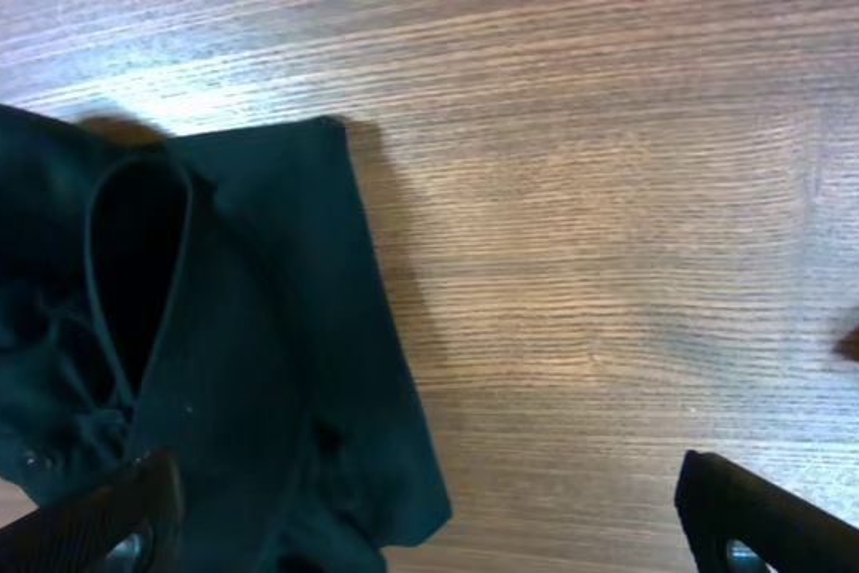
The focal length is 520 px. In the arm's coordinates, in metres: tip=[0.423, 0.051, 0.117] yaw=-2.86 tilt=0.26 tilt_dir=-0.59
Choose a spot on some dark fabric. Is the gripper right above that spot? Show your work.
Dark fabric: at (131, 355)
Spot straight below the gripper: (495, 302)
Gap right in the image ~ -0.143 m
Gap up in the image ~ -0.020 m
Image right, in the arm's axes = (cos(yaw), sin(yaw)) = (cos(-2.86), sin(-2.86)) = (-0.961, -0.278)
Image up, in the arm's axes = (-sin(yaw), cos(yaw)) = (0.278, -0.961)
Move = gap right * image right + gap up * image up = -0.143 * (-0.961, -0.278) + (-0.020) * (0.278, -0.961) = (0.132, 0.059) m
Goal = tip + move = (0.423, 0.051) + (0.132, 0.059) = (0.555, 0.110) m
Distance to move = sqrt(0.132**2 + 0.059**2) = 0.145 m
Lined up (within 0.02 m)? 0.145 >= 0.02, so no
